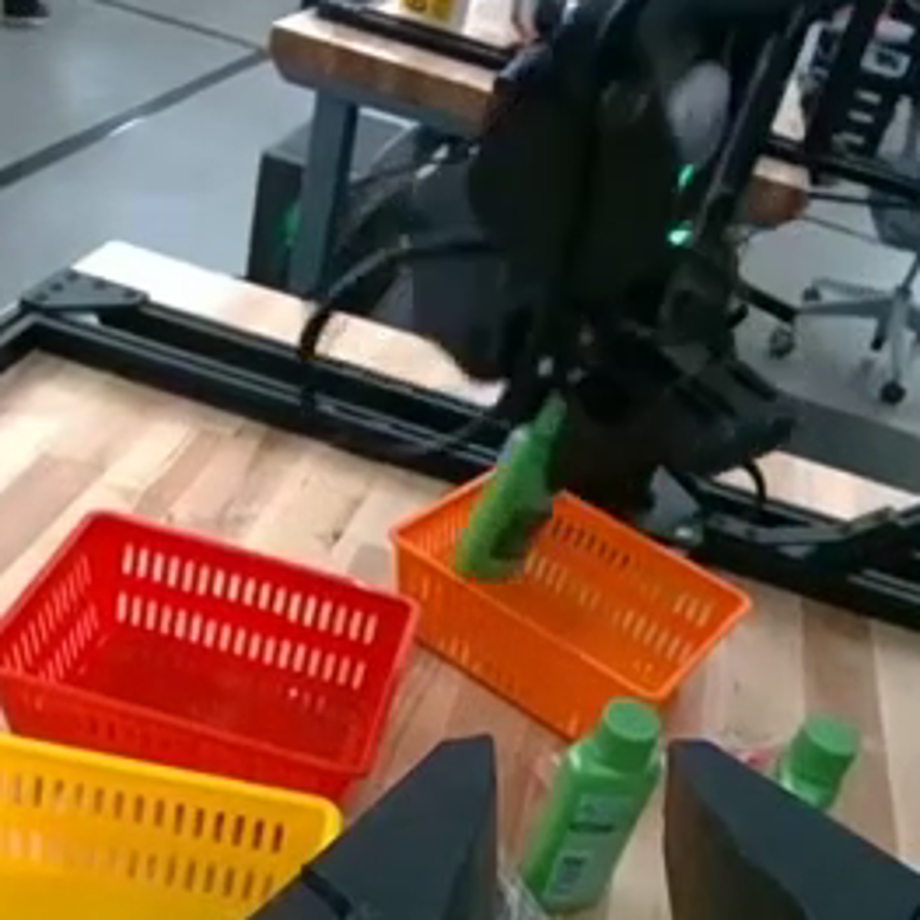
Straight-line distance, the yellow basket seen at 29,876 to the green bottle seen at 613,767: 8.4 in.
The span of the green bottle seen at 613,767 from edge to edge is 1.3 in.
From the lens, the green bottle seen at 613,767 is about 16.3 in away.
